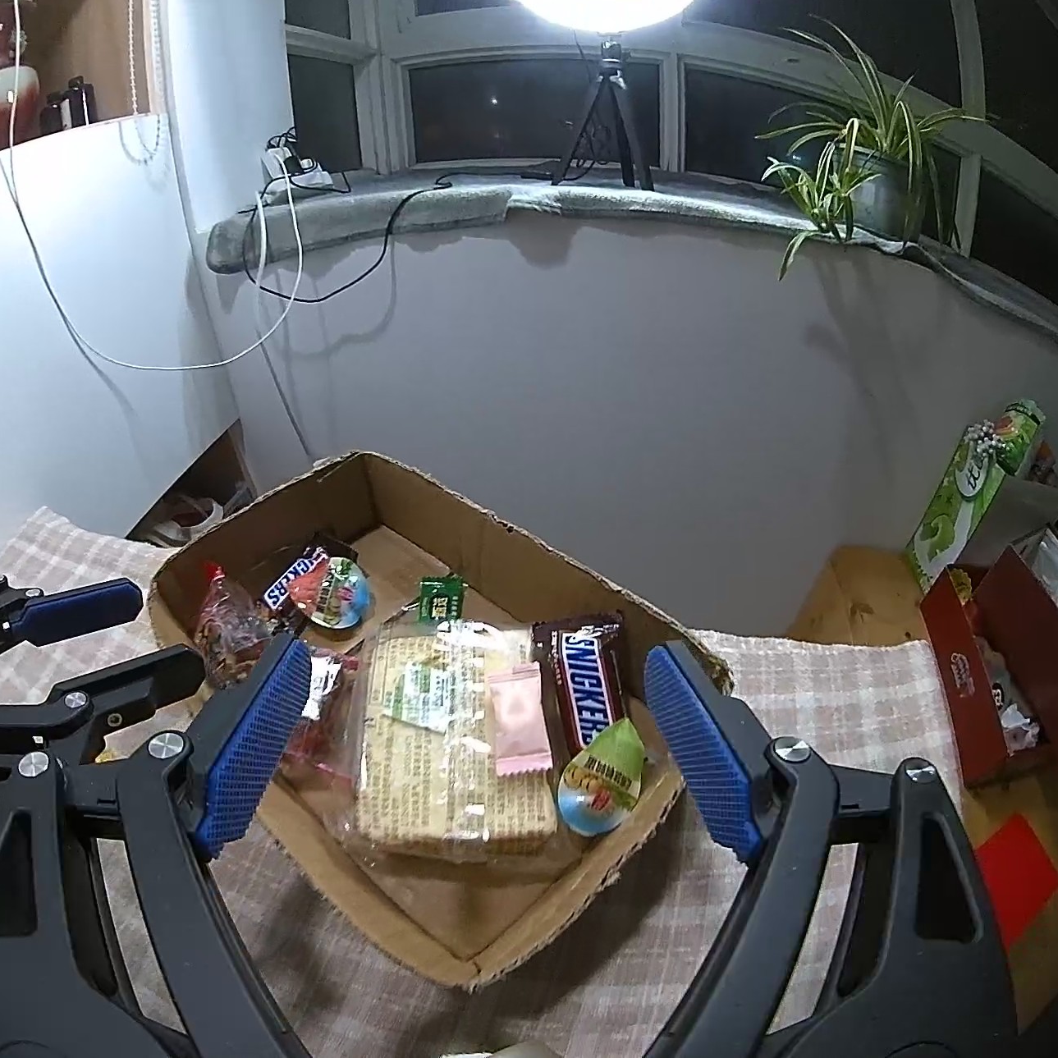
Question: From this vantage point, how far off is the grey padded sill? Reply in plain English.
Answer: Depth: 49.3 centimetres.

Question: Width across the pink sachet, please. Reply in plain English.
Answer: I'd say 2.1 centimetres.

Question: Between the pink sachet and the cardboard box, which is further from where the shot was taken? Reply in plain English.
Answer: Looks like the cardboard box.

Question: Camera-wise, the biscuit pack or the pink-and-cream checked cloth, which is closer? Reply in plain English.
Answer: That would be the biscuit pack.

